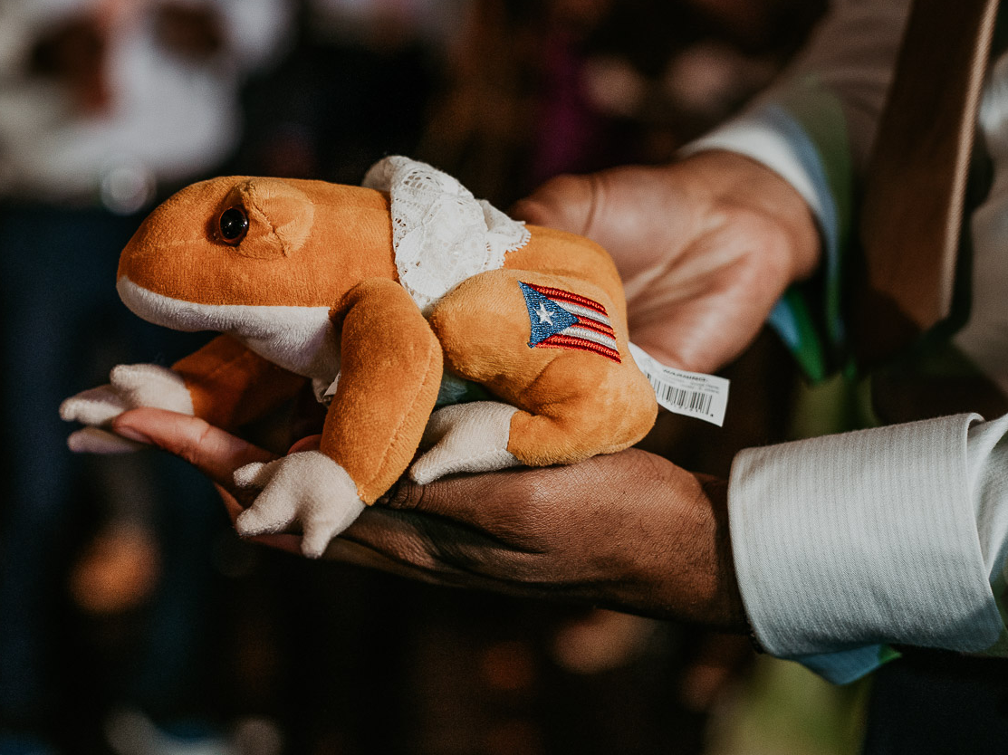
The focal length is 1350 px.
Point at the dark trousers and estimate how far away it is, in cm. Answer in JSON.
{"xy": [45, 475], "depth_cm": 261.1}
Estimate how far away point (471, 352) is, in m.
0.945
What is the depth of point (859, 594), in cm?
97.9
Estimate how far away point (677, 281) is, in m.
1.248
